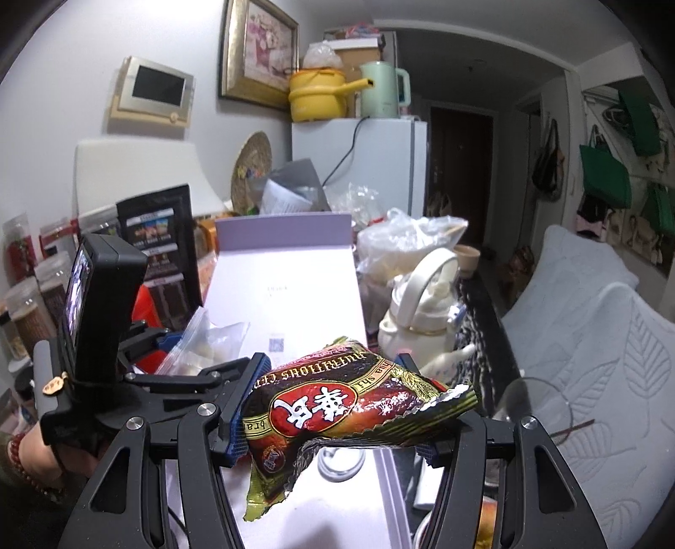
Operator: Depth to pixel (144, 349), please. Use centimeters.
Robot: 16.8cm.
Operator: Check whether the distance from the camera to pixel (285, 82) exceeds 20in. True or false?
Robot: True.
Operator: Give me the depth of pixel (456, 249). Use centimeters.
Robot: 65.3cm.
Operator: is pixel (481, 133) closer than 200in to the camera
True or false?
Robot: True.
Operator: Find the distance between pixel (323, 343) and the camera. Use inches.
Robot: 12.3in.
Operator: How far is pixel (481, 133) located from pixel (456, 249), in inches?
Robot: 128.4in.
